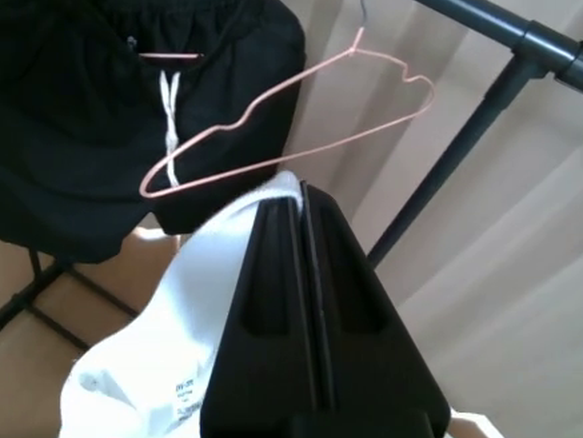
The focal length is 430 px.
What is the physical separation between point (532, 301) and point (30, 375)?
130.0 cm

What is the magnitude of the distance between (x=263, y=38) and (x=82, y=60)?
0.23 m

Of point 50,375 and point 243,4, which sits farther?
point 50,375

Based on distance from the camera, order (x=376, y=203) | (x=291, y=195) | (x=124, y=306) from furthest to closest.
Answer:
1. (x=124, y=306)
2. (x=376, y=203)
3. (x=291, y=195)

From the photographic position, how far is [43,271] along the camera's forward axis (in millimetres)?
1302

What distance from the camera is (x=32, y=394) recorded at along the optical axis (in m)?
1.12

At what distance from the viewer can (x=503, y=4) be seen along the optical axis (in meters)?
0.68

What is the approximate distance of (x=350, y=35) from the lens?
0.80 metres

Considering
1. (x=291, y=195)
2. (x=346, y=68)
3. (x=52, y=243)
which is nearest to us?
(x=291, y=195)

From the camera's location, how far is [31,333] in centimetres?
121.9

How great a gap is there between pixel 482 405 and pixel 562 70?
125.0 cm

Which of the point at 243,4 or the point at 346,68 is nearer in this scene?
the point at 243,4

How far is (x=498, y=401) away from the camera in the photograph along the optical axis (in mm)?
1280

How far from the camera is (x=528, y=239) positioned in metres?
0.91

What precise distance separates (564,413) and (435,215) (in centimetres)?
69.4

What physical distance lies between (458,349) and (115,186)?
1001mm

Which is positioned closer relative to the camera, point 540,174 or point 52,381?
point 540,174

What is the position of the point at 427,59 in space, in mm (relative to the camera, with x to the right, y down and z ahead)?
(247, -290, 800)

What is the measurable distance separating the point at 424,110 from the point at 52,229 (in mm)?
710

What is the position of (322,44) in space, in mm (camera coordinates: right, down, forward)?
(59, -337, 840)

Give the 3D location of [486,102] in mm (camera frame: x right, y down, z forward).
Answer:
(172, -103, 391)

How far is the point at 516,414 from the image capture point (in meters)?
1.28

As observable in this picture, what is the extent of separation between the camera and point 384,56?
820 mm
